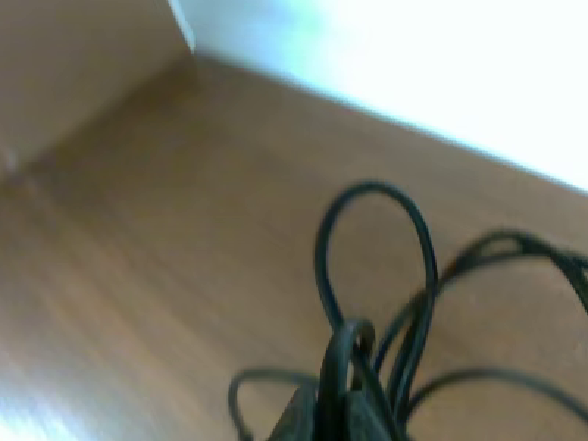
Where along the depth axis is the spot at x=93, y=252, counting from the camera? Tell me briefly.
70.9 centimeters, roughly.

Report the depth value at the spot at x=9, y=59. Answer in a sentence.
It's about 84.7 centimeters away.

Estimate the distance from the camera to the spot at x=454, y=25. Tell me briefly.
54.2 centimeters or so.

